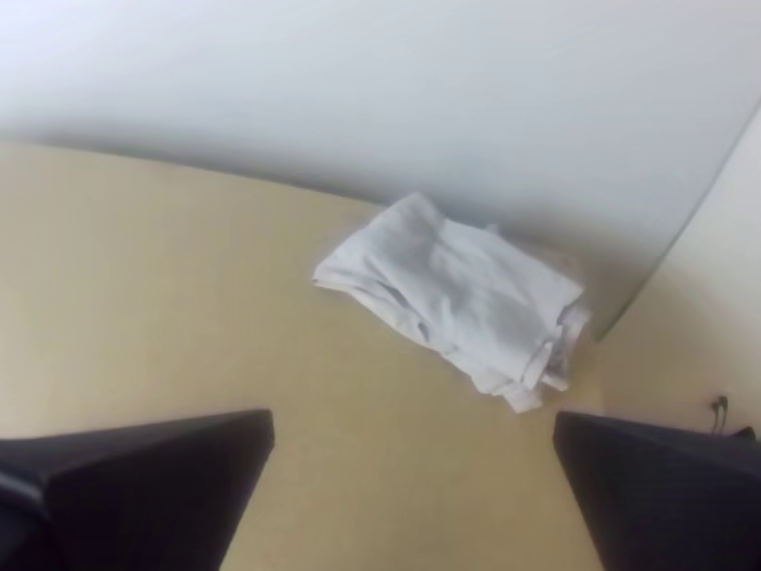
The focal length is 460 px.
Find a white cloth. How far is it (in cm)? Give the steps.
Location: (477, 300)
Edge pixels: (362, 228), (566, 361)
Span in the image = √((566 - 362)² + (361 - 228)²) = 244 px
True span ≈ 26.5 cm
Depth = focal length × true span / span in the image = 460 × 26.5 / 244 = 50.0 cm
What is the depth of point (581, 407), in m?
0.462
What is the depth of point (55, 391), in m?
0.336
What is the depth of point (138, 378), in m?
0.374
